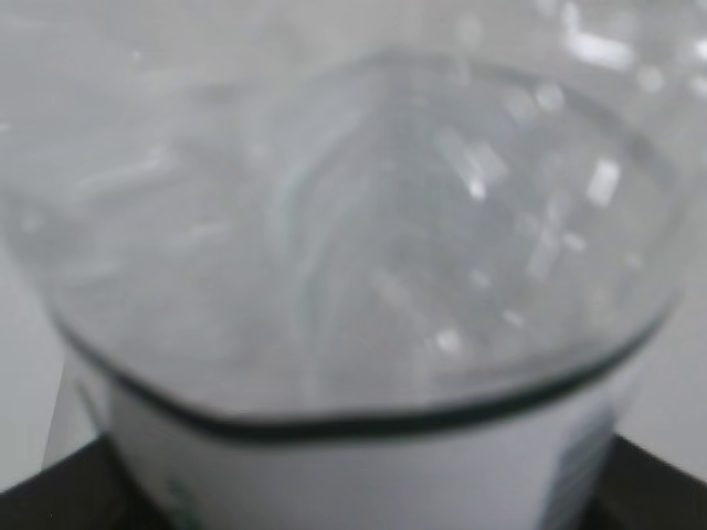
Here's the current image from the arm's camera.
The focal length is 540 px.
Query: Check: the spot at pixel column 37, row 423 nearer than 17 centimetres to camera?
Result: no
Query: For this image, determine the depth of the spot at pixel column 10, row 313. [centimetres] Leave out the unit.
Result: 33.1
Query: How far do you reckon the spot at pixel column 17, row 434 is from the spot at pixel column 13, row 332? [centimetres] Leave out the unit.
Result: 6.3
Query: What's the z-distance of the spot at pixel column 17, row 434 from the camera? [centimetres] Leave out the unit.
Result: 33.5
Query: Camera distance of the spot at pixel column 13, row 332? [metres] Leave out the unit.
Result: 0.334
